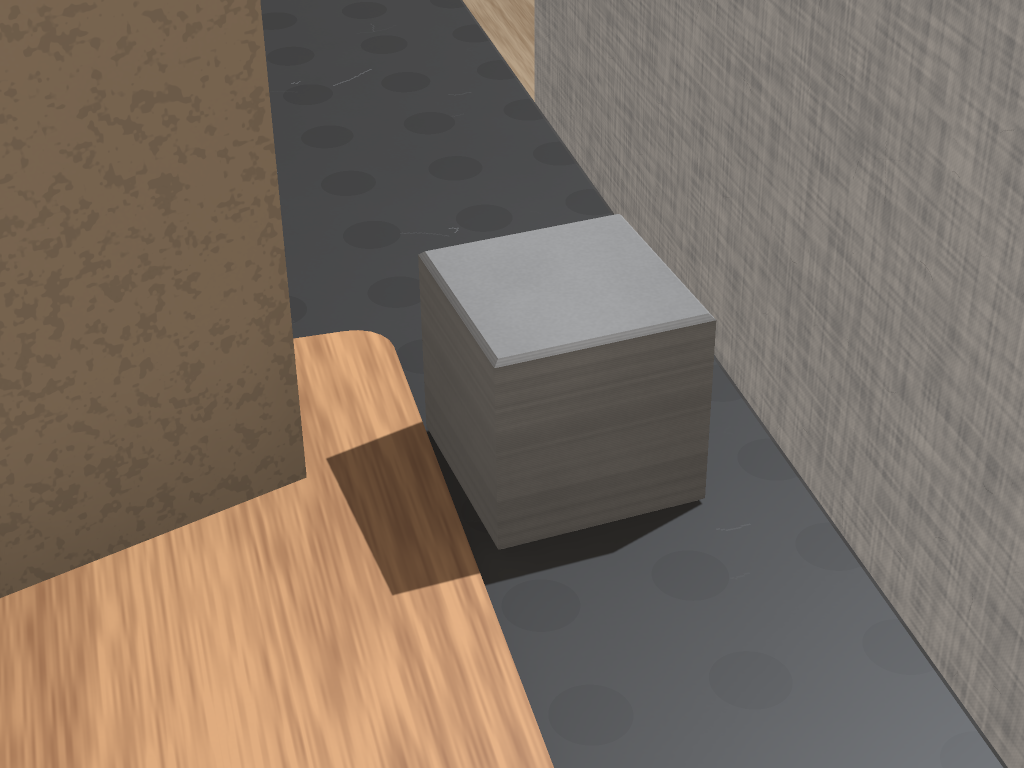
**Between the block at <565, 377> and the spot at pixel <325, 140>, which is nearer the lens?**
the block at <565, 377>

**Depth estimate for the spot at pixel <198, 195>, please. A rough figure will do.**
approximately 308 mm

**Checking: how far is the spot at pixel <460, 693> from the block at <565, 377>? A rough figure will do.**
approximately 61 mm

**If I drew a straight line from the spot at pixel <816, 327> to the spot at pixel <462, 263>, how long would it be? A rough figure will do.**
approximately 597 mm

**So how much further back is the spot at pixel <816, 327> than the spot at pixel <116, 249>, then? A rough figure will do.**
approximately 611 mm

